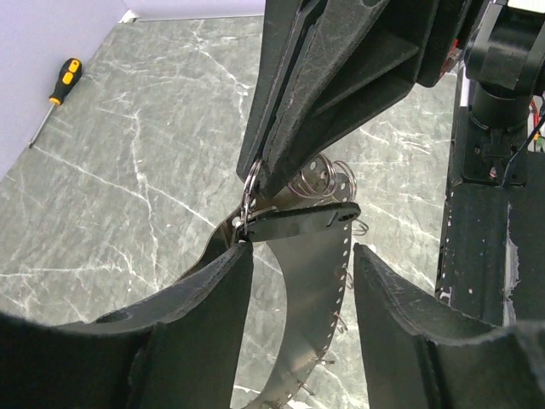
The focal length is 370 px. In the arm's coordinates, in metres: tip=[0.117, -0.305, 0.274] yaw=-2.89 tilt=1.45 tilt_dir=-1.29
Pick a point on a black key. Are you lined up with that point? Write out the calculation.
Black key: pixel (301, 220)
Where the gripper would land, going straight down: (362, 359)
Error right in the image ≈ -0.001 m
Error up in the image ≈ 0.014 m
Image right, in the arm's axes = (cos(yaw), sin(yaw)) = (cos(-2.89), sin(-2.89)) = (-0.969, -0.249)
Image up, in the arm's axes = (-sin(yaw), cos(yaw)) = (0.249, -0.969)
Move = error right × image right + error up × image up = -0.001 × (-0.969, -0.249) + 0.014 × (0.249, -0.969) = (0.004, -0.013) m
Goal = tip + move = (0.117, -0.305) + (0.004, -0.013) = (0.121, -0.318) m
Length of the move = √(0.004² + (-0.013)²) = 0.014 m
Lined up (within 0.02 m)? 0.014 < 0.02, so yes
